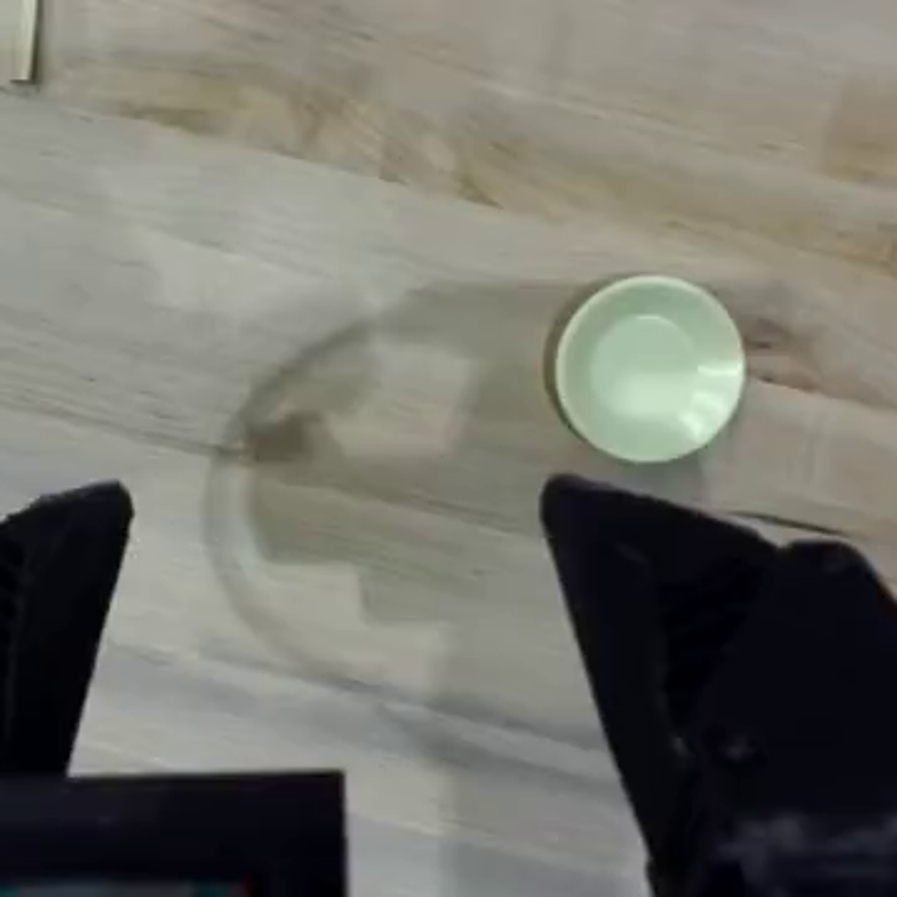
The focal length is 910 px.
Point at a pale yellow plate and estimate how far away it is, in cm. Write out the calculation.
Position in the image: (649, 350)
Opposite edges: (549, 370), (743, 370)
Apparent size = 743 - 549 = 194 px
Actual size ≈ 8.2 cm
Distance = focal length · actual size / apparent size = 910 · 8.2 / 194 = 38.5 cm
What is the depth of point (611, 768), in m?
0.417
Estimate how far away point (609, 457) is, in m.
0.403
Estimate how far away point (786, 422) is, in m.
0.399
